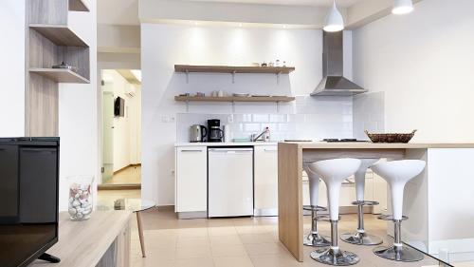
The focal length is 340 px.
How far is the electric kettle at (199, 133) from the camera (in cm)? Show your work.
Endpoints: (198, 124), (198, 142)
Actual size ≈ 24.3 cm
Size in pixels = 142 − 124 = 18 px
Depth = focal length × actual size / size in pixels = 340 × 24.3 / 18 = 459.0 cm
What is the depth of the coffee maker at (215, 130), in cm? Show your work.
Endpoints: (215, 118), (215, 142)
Actual size ≈ 32.1 cm
Size in pixels = 142 − 118 = 24 px
Depth = focal length × actual size / size in pixels = 340 × 32.1 / 24 = 454.8 cm
